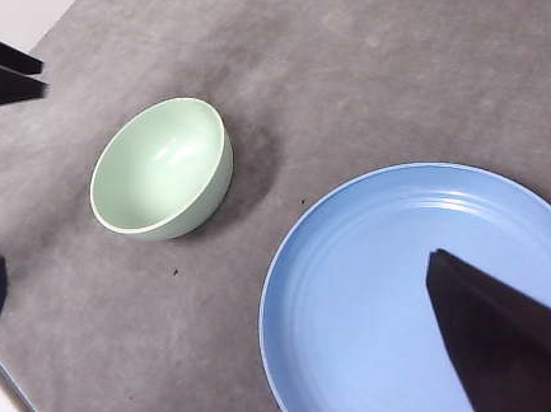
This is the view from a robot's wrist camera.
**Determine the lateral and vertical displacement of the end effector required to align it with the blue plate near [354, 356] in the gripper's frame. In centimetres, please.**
Shift 8.6 cm right and 19.1 cm down.

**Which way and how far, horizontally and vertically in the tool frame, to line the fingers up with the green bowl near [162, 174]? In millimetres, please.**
Move 52 mm left and 166 mm down.

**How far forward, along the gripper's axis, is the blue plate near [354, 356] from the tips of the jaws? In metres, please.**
I'd say 0.183 m.

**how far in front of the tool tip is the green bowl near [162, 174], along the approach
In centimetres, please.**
Approximately 39.5 cm.

